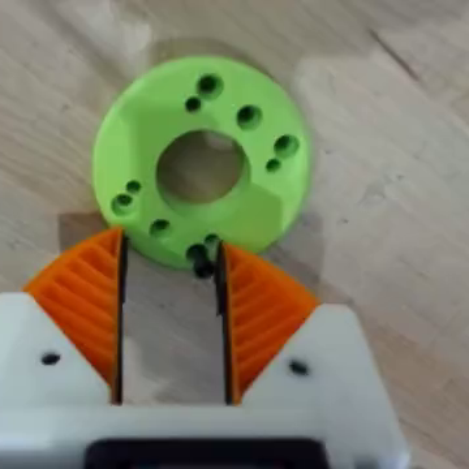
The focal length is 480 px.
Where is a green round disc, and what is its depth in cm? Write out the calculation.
Position in the image: (202, 93)
Edges: (94, 182), (306, 135)
Size in the image = √((306 − 94)² + (182 − 135)²) = 217 px
Actual size ≈ 8.7 cm
Distance = focal length × actual size / size in the image = 480 × 8.7 / 217 = 19.2 cm
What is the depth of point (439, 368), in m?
0.258
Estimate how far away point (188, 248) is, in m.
0.218
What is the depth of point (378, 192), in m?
0.220
